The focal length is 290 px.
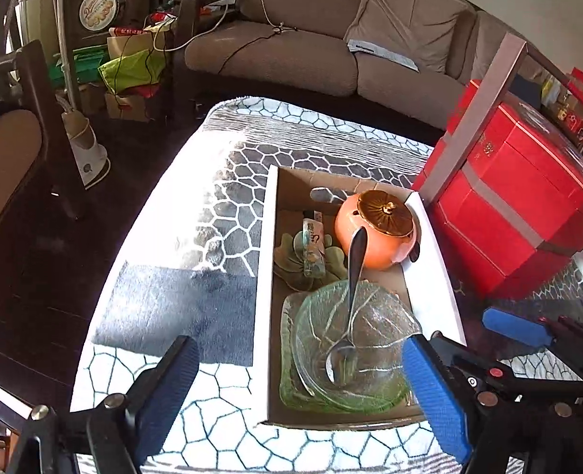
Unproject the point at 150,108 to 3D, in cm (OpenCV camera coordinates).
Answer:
(-60.7, -56.6, 108.1)

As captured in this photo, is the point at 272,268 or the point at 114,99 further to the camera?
the point at 114,99

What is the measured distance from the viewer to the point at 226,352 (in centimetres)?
24.1

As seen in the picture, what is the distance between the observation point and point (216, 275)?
290 millimetres

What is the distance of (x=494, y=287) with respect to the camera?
12.21 inches

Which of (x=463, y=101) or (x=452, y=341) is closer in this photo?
(x=452, y=341)

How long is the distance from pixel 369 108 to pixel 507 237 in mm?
837

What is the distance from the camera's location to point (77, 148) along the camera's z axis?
79.6 cm

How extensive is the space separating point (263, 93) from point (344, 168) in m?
0.677

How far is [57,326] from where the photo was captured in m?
0.553

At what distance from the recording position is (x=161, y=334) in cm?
23.9

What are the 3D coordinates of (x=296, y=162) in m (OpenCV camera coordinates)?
(0.007, -0.112, 0.431)

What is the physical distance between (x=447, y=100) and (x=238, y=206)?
3.350 feet

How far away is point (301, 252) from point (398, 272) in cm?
12.0

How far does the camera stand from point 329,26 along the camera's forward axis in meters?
1.131

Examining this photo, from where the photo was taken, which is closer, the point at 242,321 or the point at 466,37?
the point at 242,321

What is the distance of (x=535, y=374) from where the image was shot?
0.266 m

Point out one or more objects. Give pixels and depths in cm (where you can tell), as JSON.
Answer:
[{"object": "patterned cloth", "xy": [207, 237], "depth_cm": 31.7}, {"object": "cardboard box", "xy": [265, 275], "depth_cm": 22.6}, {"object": "tall red tiered gift box", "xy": [516, 208], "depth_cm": 25.0}, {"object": "green glass plate", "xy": [293, 394]}, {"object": "orange pumpkin-shaped pot", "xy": [376, 227], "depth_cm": 28.0}, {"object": "brown sofa", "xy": [302, 52], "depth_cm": 88.2}]
